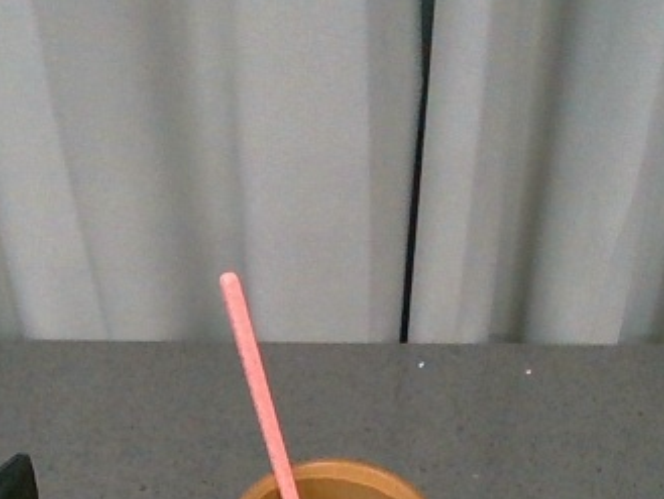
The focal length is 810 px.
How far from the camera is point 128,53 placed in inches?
21.84

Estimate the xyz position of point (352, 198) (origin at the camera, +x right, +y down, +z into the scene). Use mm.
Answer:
(14, -36, 593)

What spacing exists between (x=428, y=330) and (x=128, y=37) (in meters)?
0.321

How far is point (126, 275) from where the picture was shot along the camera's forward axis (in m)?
0.631

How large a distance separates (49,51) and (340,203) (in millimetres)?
226

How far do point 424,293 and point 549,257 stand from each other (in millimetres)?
106

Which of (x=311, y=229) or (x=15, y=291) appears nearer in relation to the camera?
(x=311, y=229)

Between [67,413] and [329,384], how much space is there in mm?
194

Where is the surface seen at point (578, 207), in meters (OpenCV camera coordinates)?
(0.187, -0.032, 0.627)

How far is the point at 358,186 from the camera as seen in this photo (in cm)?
58.7

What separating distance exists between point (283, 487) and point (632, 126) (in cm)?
39.1

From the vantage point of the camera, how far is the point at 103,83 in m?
0.556

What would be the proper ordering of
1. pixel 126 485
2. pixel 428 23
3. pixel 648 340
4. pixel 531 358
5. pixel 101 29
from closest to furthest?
1. pixel 126 485
2. pixel 101 29
3. pixel 428 23
4. pixel 531 358
5. pixel 648 340

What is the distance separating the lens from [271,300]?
2.111ft

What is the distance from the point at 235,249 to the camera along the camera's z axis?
0.652 meters

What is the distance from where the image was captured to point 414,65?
1.893ft

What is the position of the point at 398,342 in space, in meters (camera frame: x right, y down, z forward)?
(0.055, 0.078, 0.674)

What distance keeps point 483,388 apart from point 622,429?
3.91 inches

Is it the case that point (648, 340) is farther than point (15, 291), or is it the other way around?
point (648, 340)

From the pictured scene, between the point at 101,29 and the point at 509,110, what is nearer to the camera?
the point at 101,29

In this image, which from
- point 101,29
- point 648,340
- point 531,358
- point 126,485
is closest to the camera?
point 126,485

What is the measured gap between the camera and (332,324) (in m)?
0.647

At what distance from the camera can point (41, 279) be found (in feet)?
2.100
